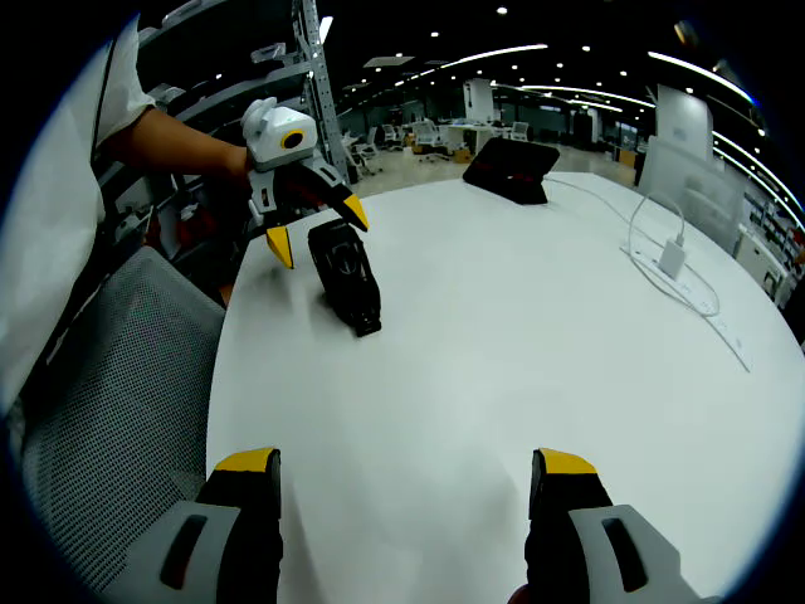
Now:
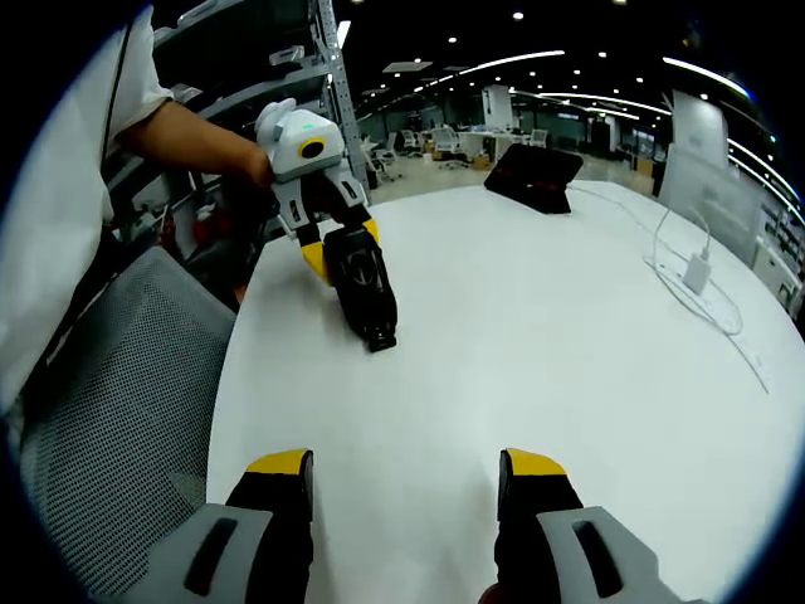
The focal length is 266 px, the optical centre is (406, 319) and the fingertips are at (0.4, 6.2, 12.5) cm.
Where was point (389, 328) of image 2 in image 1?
[374, 313]
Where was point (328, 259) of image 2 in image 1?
[314, 252]
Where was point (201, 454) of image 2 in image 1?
[199, 451]
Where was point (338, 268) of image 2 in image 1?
[324, 260]
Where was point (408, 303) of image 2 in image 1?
[391, 292]
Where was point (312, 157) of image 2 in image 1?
[293, 148]
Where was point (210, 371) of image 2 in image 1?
[203, 367]
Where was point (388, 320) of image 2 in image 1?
[372, 305]
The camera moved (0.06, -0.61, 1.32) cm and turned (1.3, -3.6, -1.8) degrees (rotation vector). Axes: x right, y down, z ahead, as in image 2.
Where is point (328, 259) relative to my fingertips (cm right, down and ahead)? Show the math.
In image 1: (314, 252)
Lens distortion: small
Without the rotation = (314, 252) rotated by (-1.3, 3.6, 1.8) degrees = (335, 257)
Parallax in x = 335 − 328 = 7 px, too small to triangulate
Depth by eye ≈ 22.5 cm
Right of the camera ≈ -6.9 cm
Down from the camera ≈ -5.3 cm
Offset = (right, down, depth) − fingertips = (-6.9, -5.3, 22.5) − (0.4, 6.2, 12.5) = (-7.3, -11.5, 10.0) cm
Between the fingers? no
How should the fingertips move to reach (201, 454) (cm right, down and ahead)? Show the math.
In image 1: (199, 451)
Lens distortion: too large to triangulate
Depth by eye ≈ 17.3 cm
Right of the camera ≈ -19.5 cm
Down from the camera ≈ 12.9 cm
Offset = (right, down, depth) − fingertips = (-19.5, 12.9, 17.3) − (0.4, 6.2, 12.5) = (-19.9, 6.7, 4.8) cm
Between the fingers? no
